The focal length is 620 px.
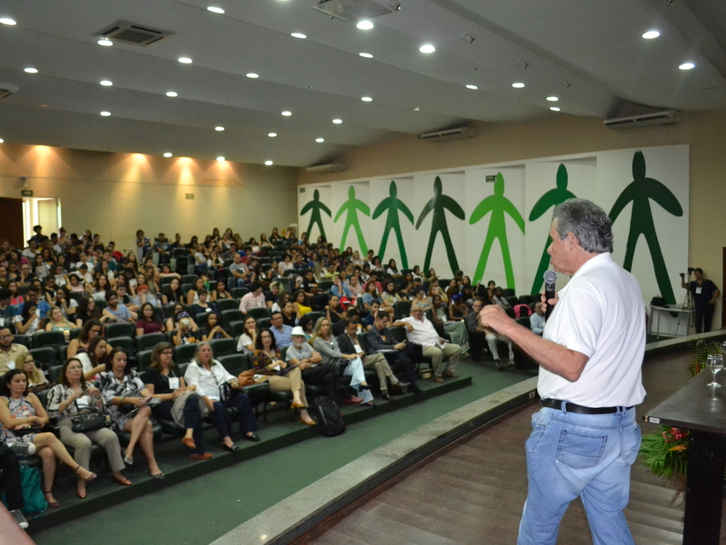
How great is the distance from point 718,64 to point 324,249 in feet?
31.5

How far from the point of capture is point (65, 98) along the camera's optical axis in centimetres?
1039

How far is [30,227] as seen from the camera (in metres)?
15.0

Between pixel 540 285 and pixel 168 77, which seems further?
pixel 540 285

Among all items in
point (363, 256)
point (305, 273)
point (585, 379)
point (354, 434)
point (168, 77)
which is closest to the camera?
point (585, 379)

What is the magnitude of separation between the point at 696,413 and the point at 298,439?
12.9 ft

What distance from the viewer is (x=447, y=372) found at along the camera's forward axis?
819 centimetres

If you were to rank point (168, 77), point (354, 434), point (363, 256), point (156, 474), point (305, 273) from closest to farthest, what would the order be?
point (156, 474)
point (354, 434)
point (168, 77)
point (305, 273)
point (363, 256)

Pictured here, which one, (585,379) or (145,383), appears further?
(145,383)

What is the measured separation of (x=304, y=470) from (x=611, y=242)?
12.5 ft

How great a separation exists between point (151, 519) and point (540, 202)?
10868 millimetres

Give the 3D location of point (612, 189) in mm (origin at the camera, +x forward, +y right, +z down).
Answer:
(11982, 4750, -1581)

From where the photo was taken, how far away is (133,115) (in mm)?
11850

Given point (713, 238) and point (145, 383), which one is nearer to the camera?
point (145, 383)

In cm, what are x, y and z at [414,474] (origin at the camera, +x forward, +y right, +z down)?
(396, 33, 129)

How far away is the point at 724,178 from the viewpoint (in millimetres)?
10710

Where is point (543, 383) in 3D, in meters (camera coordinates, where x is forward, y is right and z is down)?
(2.02, 0.58, 0.36)

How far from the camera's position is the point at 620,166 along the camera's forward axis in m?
11.8

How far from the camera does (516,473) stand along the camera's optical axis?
155 inches

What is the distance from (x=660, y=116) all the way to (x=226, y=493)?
32.1ft

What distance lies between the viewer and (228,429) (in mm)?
5405

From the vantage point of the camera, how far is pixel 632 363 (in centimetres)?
194

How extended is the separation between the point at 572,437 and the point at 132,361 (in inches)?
208
